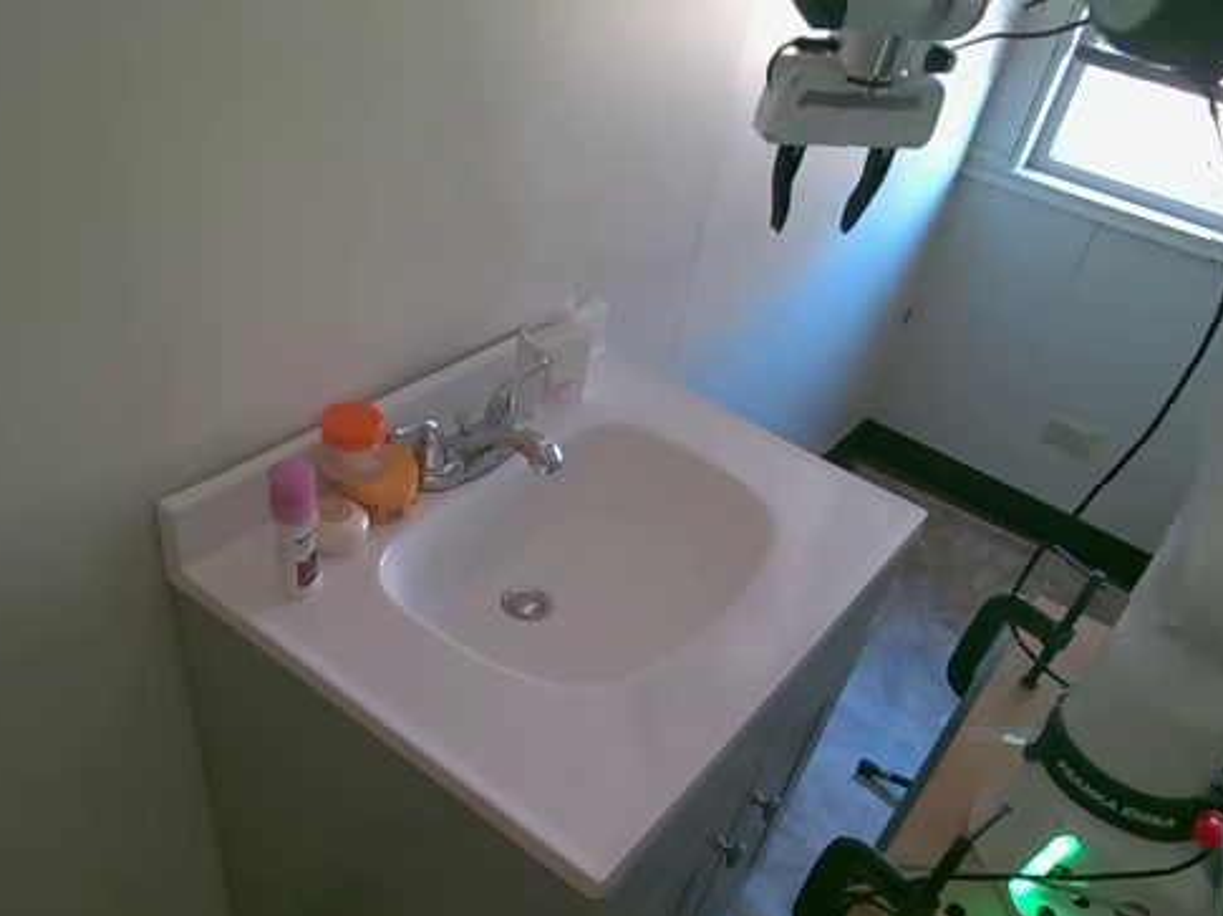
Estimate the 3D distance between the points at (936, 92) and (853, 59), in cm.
11.4
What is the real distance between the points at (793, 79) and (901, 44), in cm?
10.3
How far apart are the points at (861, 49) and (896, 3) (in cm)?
12.1
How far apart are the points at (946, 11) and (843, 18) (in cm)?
9.1
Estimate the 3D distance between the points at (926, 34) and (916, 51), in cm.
9.7
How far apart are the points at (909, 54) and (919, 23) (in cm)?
11.2
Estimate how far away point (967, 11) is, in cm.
85.1
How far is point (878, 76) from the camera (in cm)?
97.9
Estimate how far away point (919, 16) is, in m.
0.849
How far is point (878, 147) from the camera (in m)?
1.056
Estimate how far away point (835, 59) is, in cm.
97.1
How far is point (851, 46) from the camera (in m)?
0.955
